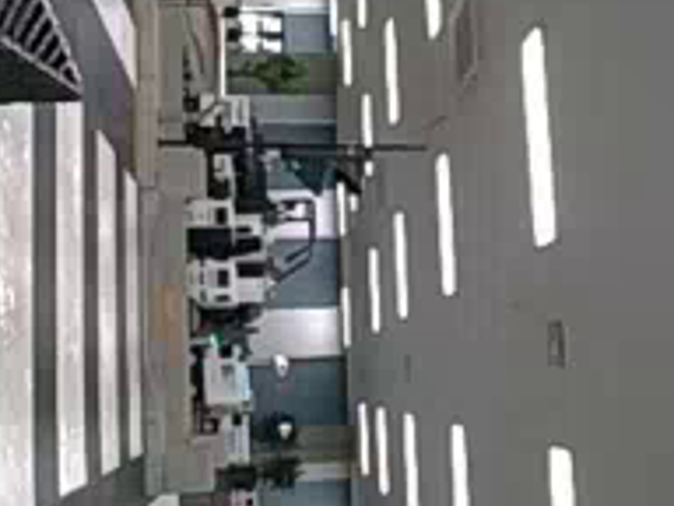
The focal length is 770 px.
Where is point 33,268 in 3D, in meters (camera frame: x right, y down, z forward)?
(-1.418, 0.079, 3.618)

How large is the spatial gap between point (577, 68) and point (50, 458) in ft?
10.854

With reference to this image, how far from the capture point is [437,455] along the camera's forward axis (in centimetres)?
732.9

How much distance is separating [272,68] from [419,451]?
7.403 m

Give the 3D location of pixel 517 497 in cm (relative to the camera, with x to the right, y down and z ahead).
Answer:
(120.3, 162.4, 492.4)

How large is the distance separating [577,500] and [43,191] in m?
3.169

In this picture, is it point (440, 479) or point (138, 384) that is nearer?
point (138, 384)

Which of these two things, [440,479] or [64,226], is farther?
[440,479]

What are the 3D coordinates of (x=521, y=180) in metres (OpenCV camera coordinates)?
(1.184, -0.456, 4.896)

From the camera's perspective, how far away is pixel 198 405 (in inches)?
364.64

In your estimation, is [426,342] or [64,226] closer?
[64,226]

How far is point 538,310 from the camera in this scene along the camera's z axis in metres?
4.587

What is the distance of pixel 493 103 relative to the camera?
17.932 feet

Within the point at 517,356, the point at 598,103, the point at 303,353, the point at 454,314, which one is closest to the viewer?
the point at 598,103

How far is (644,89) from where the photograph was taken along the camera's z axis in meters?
3.263

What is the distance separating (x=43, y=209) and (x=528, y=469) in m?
3.249

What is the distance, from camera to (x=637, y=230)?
3.323m

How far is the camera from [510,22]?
5102 mm

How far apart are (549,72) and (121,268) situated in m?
3.266

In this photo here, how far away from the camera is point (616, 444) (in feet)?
11.540

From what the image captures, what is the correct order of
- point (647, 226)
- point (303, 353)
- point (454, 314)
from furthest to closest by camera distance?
point (303, 353), point (454, 314), point (647, 226)

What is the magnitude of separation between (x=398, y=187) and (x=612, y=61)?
5406 millimetres

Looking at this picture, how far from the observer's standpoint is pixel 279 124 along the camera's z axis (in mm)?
12920
